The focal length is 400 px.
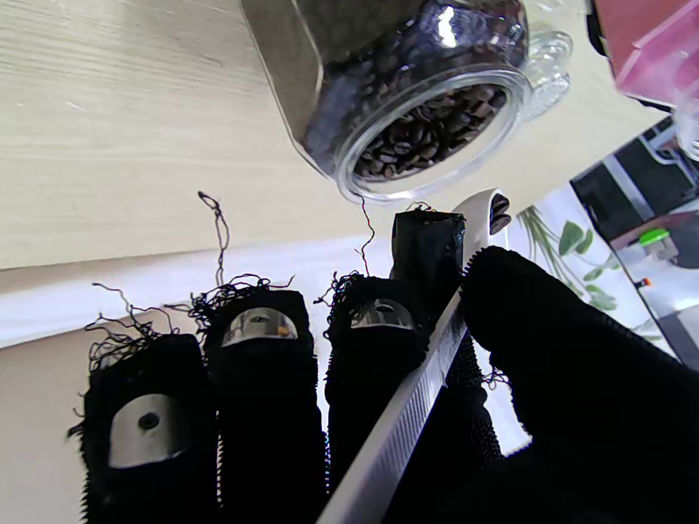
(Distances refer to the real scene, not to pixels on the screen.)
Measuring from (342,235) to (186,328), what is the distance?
0.891ft

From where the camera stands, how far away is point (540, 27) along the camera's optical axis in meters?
0.34

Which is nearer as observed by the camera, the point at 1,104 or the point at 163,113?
the point at 1,104

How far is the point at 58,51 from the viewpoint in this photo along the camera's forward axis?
0.725ft

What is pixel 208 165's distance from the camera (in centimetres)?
35.7

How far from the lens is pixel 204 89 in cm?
28.1

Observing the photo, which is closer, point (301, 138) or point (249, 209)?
point (301, 138)

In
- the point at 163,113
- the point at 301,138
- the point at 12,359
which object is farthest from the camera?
the point at 12,359

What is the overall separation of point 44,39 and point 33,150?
3.58 inches

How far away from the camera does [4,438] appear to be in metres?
0.32

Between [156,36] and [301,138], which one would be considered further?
[156,36]

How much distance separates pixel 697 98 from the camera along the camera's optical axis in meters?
0.13

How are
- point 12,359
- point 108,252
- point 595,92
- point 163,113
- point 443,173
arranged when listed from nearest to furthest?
point 443,173
point 163,113
point 12,359
point 108,252
point 595,92

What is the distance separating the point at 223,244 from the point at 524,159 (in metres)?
0.47

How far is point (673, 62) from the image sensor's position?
13.7cm

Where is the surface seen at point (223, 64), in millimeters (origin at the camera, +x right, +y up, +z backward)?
(-84, 132, -267)

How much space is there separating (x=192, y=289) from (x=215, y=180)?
0.15 meters

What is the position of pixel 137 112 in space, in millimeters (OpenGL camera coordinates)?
(-146, 104, -277)

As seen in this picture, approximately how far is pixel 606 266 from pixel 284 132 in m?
0.91

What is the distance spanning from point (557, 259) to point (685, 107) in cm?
88.9

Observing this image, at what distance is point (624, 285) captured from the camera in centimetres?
93.5

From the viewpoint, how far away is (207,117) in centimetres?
30.4

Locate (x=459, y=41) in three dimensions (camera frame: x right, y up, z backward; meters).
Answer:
(0.042, 0.084, -0.149)
